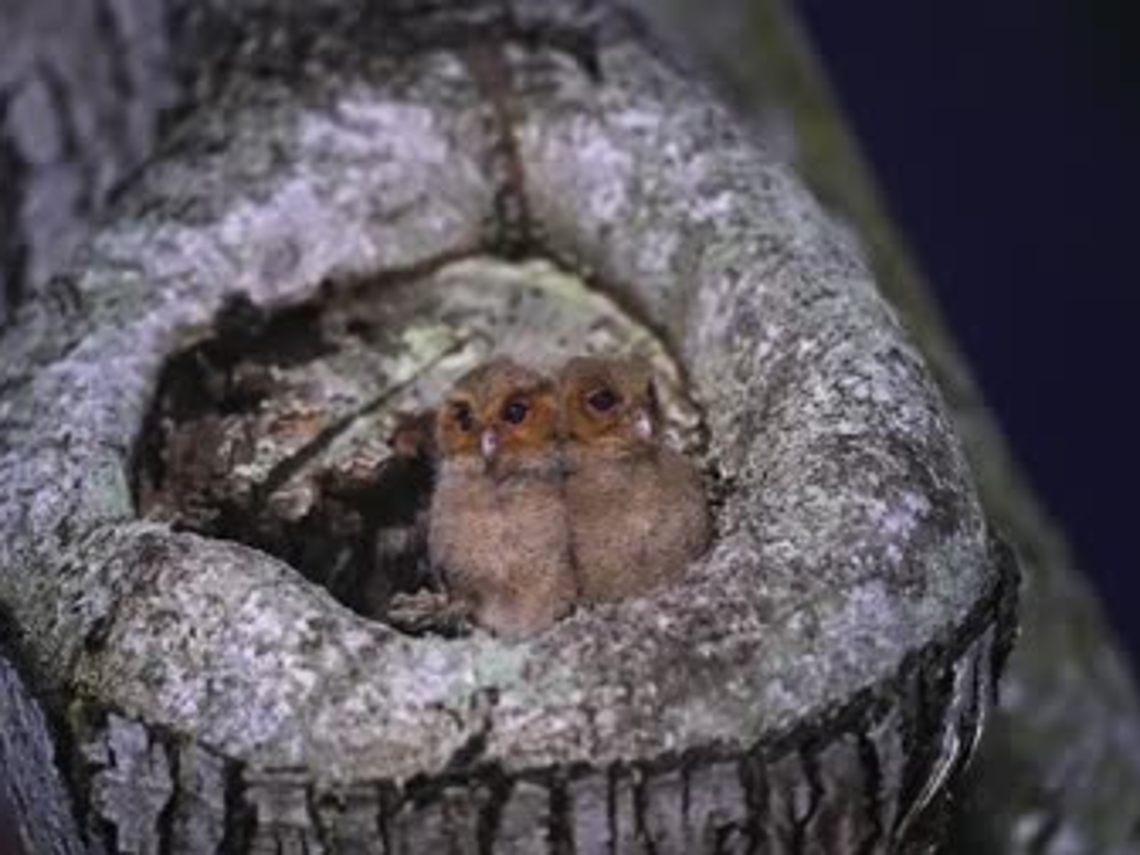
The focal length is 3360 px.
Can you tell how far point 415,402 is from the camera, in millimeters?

1877mm

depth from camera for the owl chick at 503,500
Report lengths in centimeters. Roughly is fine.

171cm

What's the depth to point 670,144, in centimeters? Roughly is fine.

198cm

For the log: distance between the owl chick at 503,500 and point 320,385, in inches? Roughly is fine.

9in

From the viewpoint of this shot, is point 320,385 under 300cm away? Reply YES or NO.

YES

